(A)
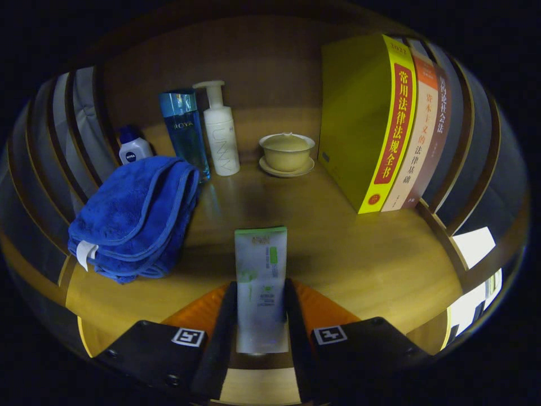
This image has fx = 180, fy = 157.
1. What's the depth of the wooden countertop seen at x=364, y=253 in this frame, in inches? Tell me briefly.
7.0 inches or so.
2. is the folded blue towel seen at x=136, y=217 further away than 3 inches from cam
yes
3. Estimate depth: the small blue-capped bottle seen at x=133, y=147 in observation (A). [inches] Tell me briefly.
Maybe 9.7 inches.
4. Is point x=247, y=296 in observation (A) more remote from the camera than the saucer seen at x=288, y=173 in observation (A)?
no
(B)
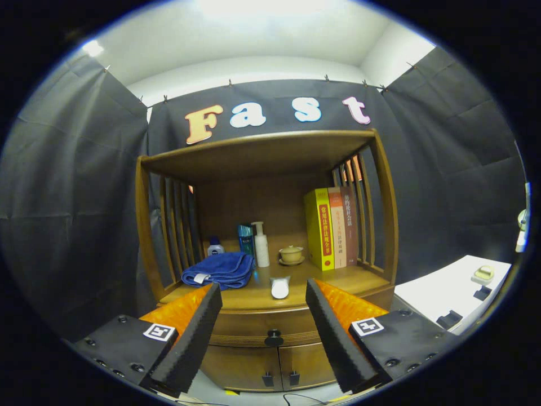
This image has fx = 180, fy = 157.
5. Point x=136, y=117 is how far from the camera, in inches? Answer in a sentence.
Point x=136, y=117 sits about 37.4 inches away.
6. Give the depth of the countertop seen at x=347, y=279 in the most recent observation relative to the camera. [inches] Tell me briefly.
16.3 inches or so.
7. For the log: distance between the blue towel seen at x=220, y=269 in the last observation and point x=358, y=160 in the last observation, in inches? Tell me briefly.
Just about 20.6 inches.
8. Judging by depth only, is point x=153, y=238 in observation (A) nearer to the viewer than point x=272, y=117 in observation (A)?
yes
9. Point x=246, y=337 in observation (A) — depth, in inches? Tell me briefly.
About 3.5 inches.
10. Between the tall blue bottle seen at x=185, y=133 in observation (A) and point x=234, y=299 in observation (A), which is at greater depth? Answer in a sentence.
That would be the tall blue bottle seen at x=185, y=133 in observation (A).
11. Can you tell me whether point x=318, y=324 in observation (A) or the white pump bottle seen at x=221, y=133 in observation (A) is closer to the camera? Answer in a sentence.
It's point x=318, y=324 in observation (A).
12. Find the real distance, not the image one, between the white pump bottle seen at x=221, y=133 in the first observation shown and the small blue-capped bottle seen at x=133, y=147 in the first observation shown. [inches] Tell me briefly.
Close to 6.6 inches.
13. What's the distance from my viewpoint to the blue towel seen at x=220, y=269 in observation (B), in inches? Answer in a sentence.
The camera is 18.4 inches from the blue towel seen at x=220, y=269 in observation (B).
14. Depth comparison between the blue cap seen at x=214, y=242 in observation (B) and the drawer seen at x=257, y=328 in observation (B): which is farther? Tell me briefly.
Farther: the blue cap
